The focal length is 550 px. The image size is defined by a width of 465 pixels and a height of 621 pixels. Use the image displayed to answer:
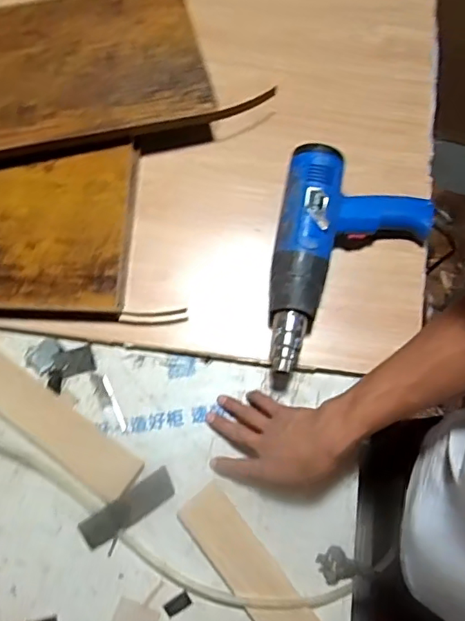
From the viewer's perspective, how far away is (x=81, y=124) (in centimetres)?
68.8

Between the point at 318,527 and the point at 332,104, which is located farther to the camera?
the point at 332,104

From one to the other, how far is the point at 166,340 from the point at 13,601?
1.121ft

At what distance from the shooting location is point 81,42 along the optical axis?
0.748m

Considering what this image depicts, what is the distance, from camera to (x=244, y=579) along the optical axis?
0.620 m

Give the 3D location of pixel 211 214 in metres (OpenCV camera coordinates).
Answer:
(-0.029, -0.130, 0.738)

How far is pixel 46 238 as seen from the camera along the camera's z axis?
690 mm

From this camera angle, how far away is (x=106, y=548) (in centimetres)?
64.2

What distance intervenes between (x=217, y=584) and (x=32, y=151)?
564 millimetres

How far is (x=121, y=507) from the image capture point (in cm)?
64.1

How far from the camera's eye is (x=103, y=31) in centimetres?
75.5

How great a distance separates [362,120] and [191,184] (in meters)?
0.262

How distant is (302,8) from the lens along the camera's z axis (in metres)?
0.839

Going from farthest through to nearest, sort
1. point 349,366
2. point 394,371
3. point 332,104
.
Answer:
point 332,104 > point 349,366 > point 394,371

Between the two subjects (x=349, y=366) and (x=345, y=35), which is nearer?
(x=349, y=366)

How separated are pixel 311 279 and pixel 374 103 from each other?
31.6 centimetres

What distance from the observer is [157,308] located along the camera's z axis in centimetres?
69.5

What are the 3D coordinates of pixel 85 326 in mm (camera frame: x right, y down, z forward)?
(-185, 20, 689)

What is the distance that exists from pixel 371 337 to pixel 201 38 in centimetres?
48.8

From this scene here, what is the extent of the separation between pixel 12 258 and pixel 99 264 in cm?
11.0

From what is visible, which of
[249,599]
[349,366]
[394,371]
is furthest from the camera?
[349,366]

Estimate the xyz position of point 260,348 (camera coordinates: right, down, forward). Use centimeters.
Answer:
(3.6, 4.8, 69.0)

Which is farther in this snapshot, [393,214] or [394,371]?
[393,214]
